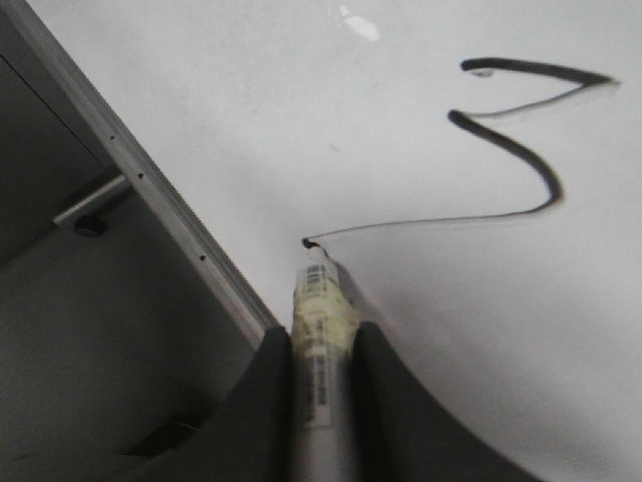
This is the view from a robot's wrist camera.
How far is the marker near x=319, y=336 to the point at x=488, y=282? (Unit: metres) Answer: 0.087 metres.
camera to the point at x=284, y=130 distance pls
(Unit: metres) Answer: 0.211 metres.
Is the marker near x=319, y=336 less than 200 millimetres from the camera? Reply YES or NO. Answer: YES.
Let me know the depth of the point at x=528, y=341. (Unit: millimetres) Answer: 173 millimetres.
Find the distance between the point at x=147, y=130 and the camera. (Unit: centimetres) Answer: 26.2 centimetres.
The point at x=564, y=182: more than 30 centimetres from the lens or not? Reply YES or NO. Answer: NO.
